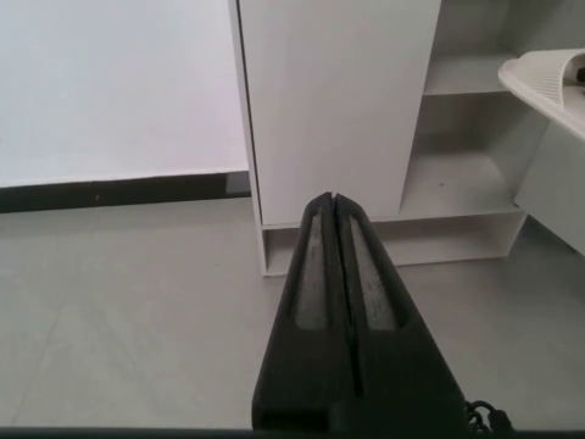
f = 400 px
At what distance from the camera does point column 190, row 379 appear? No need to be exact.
558 millimetres.

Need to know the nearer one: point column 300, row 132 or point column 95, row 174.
Point column 300, row 132.

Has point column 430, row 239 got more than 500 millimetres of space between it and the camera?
Yes.

